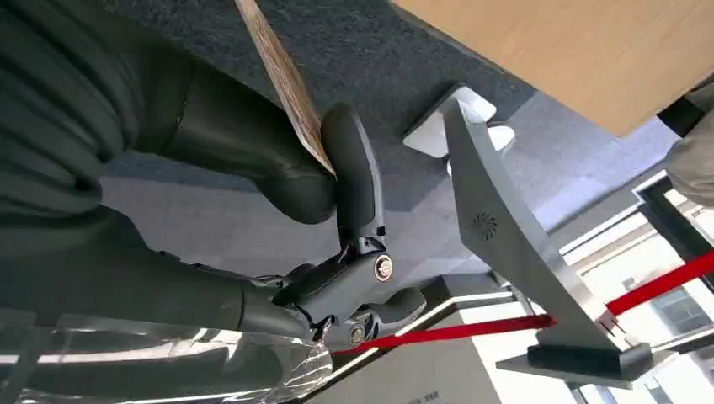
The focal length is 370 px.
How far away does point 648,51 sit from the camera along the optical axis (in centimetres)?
34.8

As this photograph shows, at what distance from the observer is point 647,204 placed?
288.8cm

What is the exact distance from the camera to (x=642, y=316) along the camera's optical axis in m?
2.976

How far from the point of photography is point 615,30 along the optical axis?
309mm

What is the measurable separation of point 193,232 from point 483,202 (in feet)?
4.038

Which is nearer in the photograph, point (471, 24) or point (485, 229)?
point (471, 24)

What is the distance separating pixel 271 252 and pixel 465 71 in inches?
51.92

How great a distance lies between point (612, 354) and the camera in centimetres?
89.8

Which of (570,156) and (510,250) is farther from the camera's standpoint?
(570,156)

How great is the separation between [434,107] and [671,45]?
108.6 cm

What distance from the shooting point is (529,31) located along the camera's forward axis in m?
0.281

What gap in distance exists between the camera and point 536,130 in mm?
1816

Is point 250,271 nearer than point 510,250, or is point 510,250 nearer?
point 510,250

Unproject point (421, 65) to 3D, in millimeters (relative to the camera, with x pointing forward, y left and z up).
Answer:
(1249, -218, 480)

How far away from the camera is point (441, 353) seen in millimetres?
3233

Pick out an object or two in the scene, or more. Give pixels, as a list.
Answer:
- thin tan card (281, 76)

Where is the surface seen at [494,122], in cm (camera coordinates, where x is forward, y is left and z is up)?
(164.3, -61.8, 37.3)

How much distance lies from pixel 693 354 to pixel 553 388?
41.34 inches
